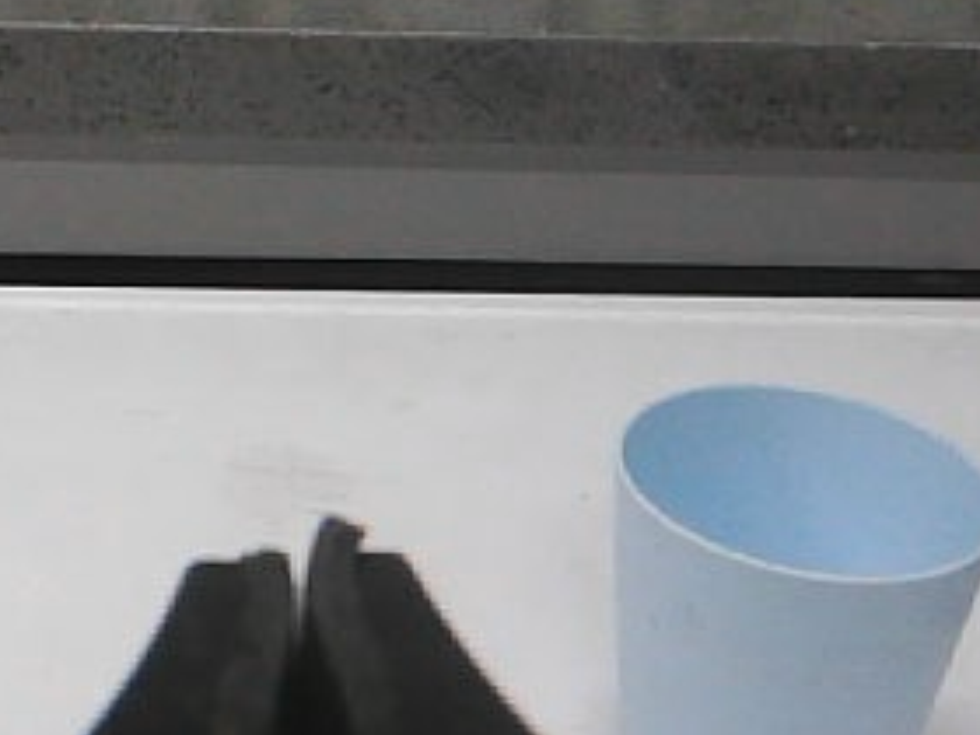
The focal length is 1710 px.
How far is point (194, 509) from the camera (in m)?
0.48
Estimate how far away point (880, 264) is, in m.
0.62
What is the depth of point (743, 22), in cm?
58.4
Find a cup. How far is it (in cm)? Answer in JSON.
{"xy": [799, 617], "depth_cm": 32.1}
